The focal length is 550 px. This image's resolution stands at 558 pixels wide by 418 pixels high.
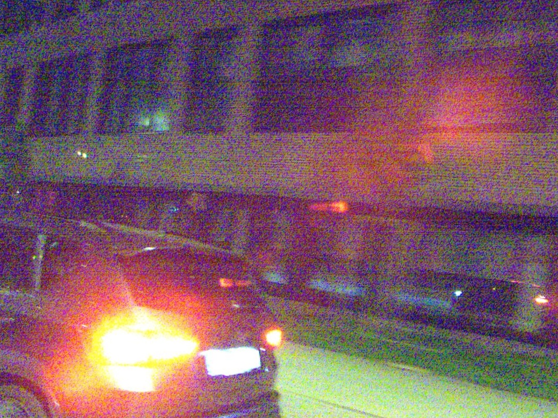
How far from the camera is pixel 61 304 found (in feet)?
9.38

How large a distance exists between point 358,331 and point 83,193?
50.4 ft

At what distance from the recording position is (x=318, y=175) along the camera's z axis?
44.1 feet

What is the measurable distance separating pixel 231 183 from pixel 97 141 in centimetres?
622

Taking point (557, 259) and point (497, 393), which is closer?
point (497, 393)

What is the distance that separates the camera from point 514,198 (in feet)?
36.0

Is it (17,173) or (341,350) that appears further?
(17,173)

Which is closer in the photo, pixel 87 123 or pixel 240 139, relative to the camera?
pixel 240 139

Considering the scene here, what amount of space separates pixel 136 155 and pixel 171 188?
156 cm

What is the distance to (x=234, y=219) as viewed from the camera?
1729 cm

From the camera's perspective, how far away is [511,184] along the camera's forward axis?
11055 millimetres

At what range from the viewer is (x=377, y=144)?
9.47 metres

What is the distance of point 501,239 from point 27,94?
1799 centimetres

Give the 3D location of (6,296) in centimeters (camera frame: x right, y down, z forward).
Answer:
(-155, 48, 308)

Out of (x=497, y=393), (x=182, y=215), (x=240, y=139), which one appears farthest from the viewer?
(x=182, y=215)

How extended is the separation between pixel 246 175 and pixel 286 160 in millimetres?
1293

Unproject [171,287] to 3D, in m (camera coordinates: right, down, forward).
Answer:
(-0.53, 0.38, 2.71)

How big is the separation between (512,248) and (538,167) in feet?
12.3

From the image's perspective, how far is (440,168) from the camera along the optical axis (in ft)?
38.9

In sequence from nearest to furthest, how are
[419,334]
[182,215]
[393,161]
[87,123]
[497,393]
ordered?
[497,393]
[393,161]
[419,334]
[87,123]
[182,215]

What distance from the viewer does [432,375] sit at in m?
7.66

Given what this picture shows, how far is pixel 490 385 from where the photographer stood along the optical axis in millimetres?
7564

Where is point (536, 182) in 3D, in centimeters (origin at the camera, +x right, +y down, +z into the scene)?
(494, -47, 1080)
